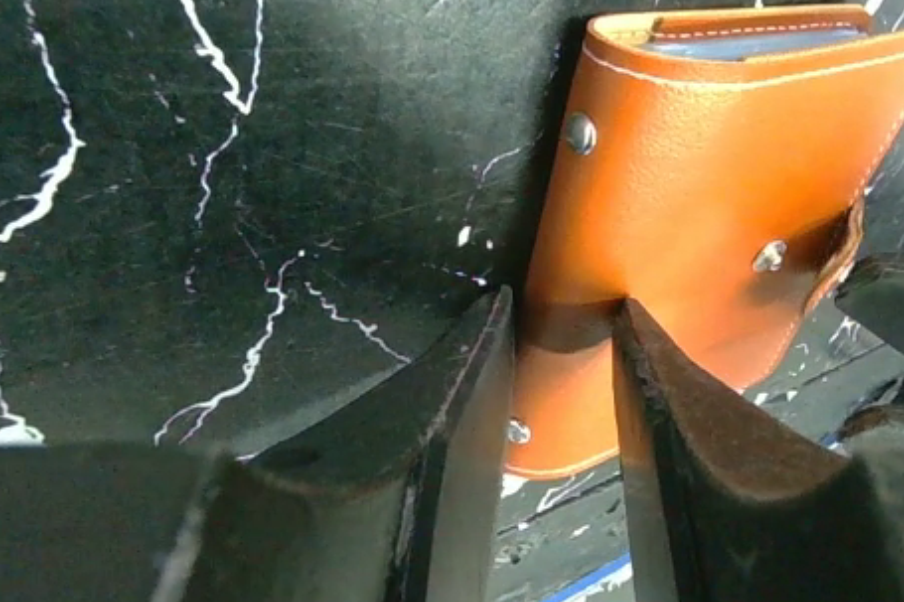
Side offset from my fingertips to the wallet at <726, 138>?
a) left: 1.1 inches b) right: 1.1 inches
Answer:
b) right: 1.1 inches
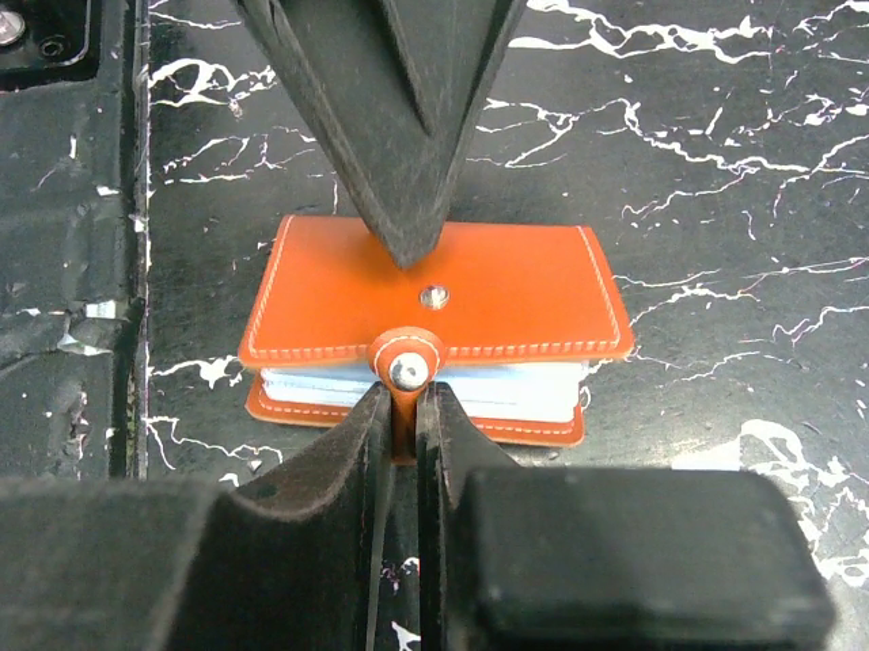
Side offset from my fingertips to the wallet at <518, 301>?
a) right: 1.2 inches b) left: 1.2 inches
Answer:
a) right: 1.2 inches
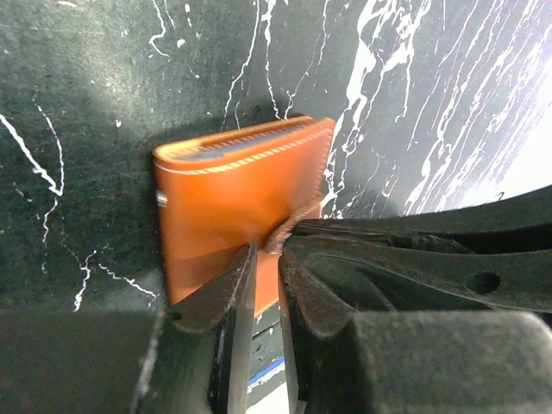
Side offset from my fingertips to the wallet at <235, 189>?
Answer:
left: 0.4 inches
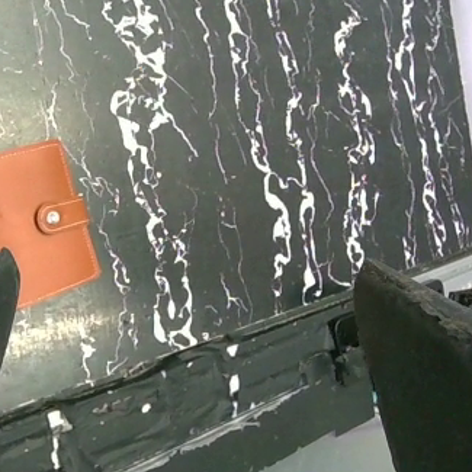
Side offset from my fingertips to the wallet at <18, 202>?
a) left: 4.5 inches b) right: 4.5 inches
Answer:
a) left: 4.5 inches
